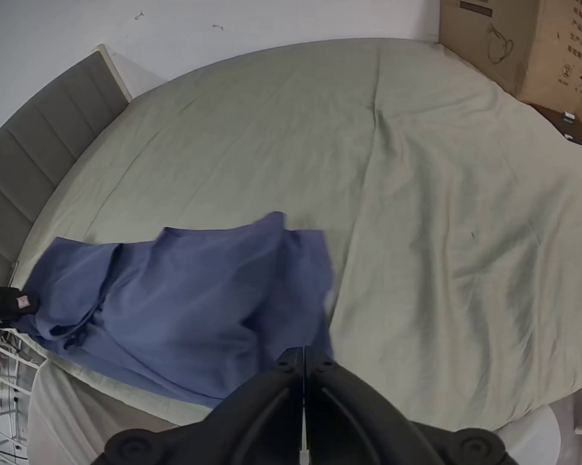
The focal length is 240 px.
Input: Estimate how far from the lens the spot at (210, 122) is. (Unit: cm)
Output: 46.1 cm.
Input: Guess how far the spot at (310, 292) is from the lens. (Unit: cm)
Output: 20.1 cm.
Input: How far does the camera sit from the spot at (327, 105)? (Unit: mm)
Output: 405 mm.
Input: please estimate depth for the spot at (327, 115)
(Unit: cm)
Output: 38.2 cm.
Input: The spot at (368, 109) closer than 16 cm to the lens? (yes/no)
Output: No.
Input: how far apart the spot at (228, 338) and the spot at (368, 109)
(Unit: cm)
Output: 40.1 cm.
